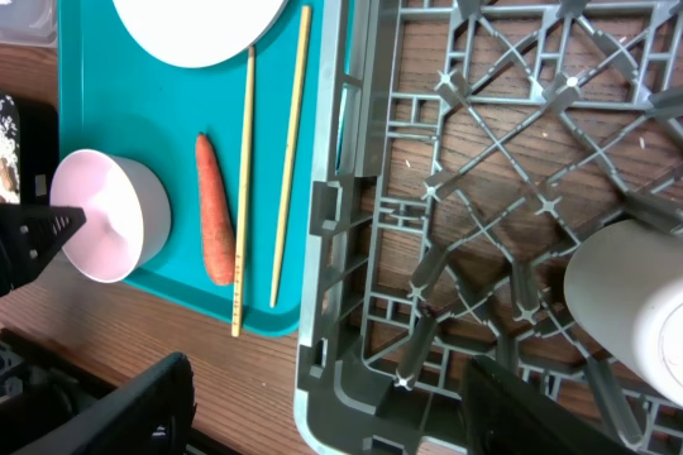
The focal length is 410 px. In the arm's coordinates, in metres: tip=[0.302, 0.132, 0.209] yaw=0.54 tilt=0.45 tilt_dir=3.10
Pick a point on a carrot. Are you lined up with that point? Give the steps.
Carrot: pixel (216, 221)
Spot straight below the gripper: (441, 224)
Gap right in the image ~ -0.180 m
Gap up in the image ~ -0.009 m
Image right, in the arm's axes = (cos(yaw), sin(yaw)) = (cos(0.54), sin(0.54)) = (0.858, 0.514)
Image up, in the arm's axes = (-sin(yaw), cos(yaw)) = (-0.514, 0.858)
Move = gap right * image right + gap up * image up = -0.180 * (0.858, 0.514) + (-0.009) * (-0.514, 0.858) = (-0.150, -0.100) m
New position = tip + move = (0.302, 0.132) + (-0.150, -0.100) = (0.152, 0.032) m
Distance to move = sqrt((-0.150)**2 + (-0.100)**2) = 0.180 m
Lined up (within 0.02 m)? 0.180 >= 0.02, so no
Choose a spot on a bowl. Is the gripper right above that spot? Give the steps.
Bowl: pixel (104, 183)
Spot straight below the gripper: (441, 224)
Gap right in the image ~ -0.319 m
Gap up in the image ~ 0.018 m
Image right, in the arm's axes = (cos(yaw), sin(yaw)) = (cos(0.54), sin(0.54)) = (0.858, 0.514)
Image up, in the arm's axes = (-sin(yaw), cos(yaw)) = (-0.514, 0.858)
Move = gap right * image right + gap up * image up = -0.319 * (0.858, 0.514) + 0.018 * (-0.514, 0.858) = (-0.283, -0.149) m
New position = tip + move = (0.302, 0.132) + (-0.283, -0.149) = (0.019, -0.017) m
Distance to move = sqrt((-0.283)**2 + (-0.149)**2) = 0.320 m
Lined up (within 0.02 m)? 0.320 >= 0.02, so no
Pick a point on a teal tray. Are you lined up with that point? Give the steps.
Teal tray: pixel (141, 103)
Spot straight below the gripper: (441, 224)
Gap right in the image ~ -0.276 m
Gap up in the image ~ 0.093 m
Image right, in the arm's axes = (cos(yaw), sin(yaw)) = (cos(0.54), sin(0.54)) = (0.858, 0.514)
Image up, in the arm's axes = (-sin(yaw), cos(yaw)) = (-0.514, 0.858)
Move = gap right * image right + gap up * image up = -0.276 * (0.858, 0.514) + 0.093 * (-0.514, 0.858) = (-0.285, -0.062) m
New position = tip + move = (0.302, 0.132) + (-0.285, -0.062) = (0.017, 0.070) m
Distance to move = sqrt((-0.285)**2 + (-0.062)**2) = 0.292 m
Lined up (within 0.02 m)? 0.292 >= 0.02, so no
